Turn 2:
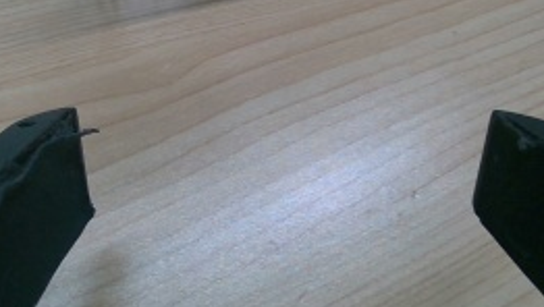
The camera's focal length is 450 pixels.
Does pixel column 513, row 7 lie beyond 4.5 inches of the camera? yep
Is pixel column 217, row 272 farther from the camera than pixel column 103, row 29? nope
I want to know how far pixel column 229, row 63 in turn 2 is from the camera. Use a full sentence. Seen from the camera, pixel column 229, row 63 in turn 2 lies at a depth of 6 inches.
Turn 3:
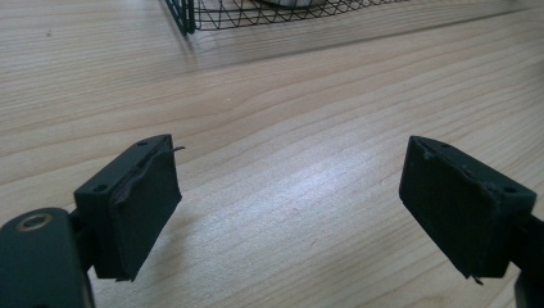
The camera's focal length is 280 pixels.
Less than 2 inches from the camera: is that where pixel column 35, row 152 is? nope
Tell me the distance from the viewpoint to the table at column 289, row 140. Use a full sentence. The table at column 289, row 140 appears at a camera distance of 6 inches.
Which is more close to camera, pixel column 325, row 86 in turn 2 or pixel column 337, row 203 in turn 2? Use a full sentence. Measured from the camera, the closer of pixel column 325, row 86 in turn 2 and pixel column 337, row 203 in turn 2 is pixel column 337, row 203 in turn 2.
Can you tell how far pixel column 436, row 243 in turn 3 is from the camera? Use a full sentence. The camera sees pixel column 436, row 243 in turn 3 at a depth of 3 inches.
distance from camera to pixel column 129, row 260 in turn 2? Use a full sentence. The depth of pixel column 129, row 260 in turn 2 is 5 inches.
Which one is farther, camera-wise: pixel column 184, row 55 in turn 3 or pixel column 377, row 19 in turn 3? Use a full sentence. Out of pixel column 184, row 55 in turn 3 and pixel column 377, row 19 in turn 3, the one further from the camera is pixel column 377, row 19 in turn 3.
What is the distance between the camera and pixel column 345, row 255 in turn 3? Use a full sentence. The distance between the lens and pixel column 345, row 255 in turn 3 is 5 inches.
